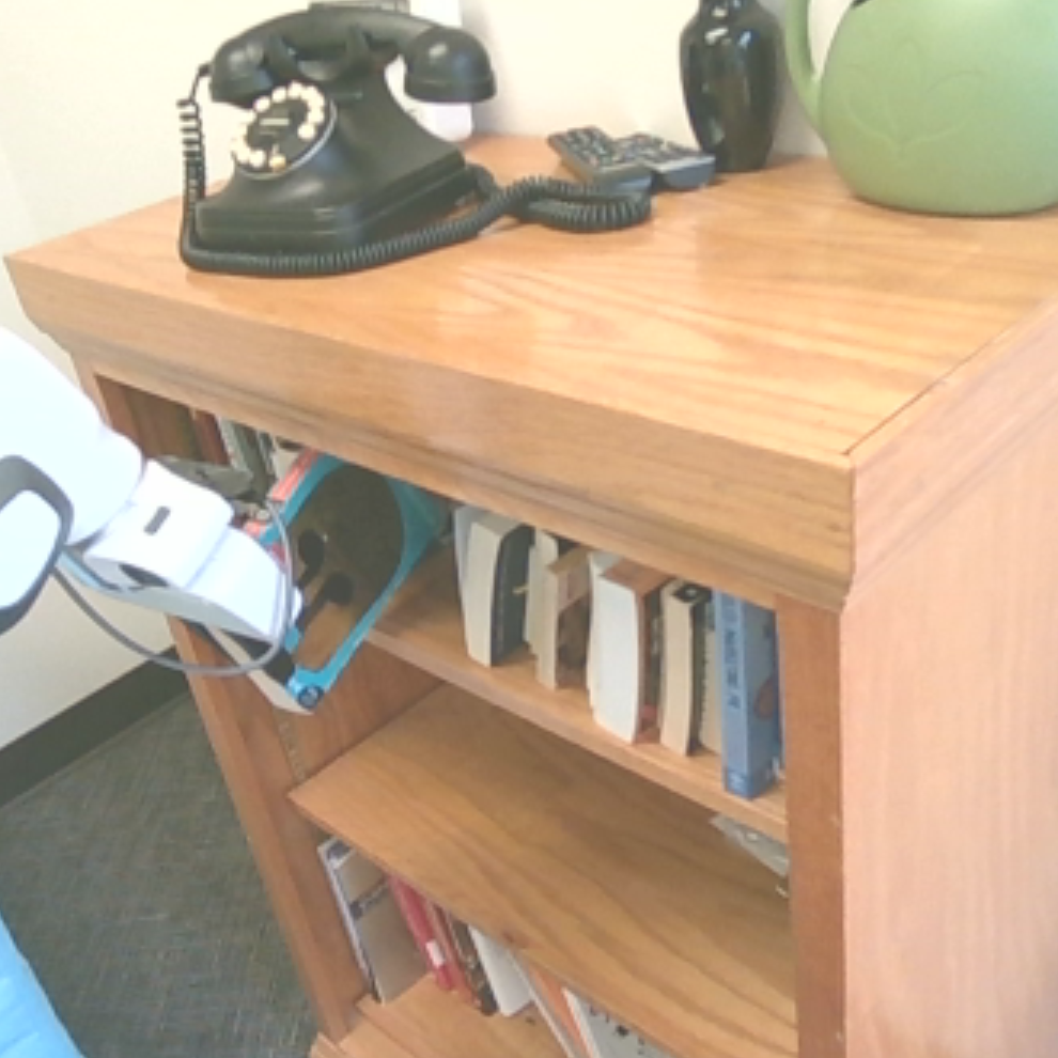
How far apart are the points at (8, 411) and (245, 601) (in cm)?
17.9
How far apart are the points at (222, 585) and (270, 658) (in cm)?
15.2
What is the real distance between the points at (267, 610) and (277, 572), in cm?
2.5
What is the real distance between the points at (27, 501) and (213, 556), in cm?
11.8
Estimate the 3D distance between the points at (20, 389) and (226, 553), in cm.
15.4
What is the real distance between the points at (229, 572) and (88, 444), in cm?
11.3
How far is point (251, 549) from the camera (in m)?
0.795
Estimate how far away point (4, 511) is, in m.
0.689
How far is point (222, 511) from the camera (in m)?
0.781
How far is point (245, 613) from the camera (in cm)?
79.5
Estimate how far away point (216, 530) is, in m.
0.777
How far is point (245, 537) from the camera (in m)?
0.795
